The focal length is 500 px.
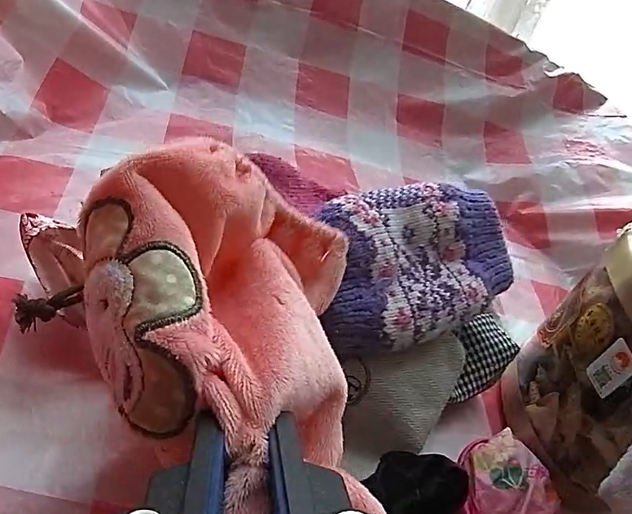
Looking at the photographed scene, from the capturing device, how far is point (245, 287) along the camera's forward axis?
145 mm

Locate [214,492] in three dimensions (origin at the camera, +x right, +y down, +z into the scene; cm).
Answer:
(-1.8, 4.3, 8.3)

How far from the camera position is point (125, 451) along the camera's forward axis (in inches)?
7.60

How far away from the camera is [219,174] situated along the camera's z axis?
14.9cm

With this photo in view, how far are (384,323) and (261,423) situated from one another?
122mm

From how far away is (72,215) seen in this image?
0.283 meters

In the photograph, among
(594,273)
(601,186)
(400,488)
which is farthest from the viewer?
(601,186)

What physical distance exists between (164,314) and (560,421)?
249 mm

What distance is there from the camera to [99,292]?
11.9cm

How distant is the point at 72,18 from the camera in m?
0.351

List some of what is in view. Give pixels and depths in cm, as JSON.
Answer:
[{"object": "peach plush cloth", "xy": [234, 284], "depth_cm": 14.5}, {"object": "red-and-white checked plastic tablecloth", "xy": [104, 56], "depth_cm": 37.9}]

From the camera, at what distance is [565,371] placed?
26.5cm

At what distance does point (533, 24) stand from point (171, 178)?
68.4 cm

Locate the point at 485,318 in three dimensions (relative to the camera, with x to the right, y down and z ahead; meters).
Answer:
(0.107, 0.036, 0.300)

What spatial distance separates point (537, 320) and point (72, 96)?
0.427 m

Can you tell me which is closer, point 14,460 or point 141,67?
point 14,460

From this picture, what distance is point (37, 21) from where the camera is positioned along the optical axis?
1.072 feet

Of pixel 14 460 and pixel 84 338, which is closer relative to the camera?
pixel 14 460
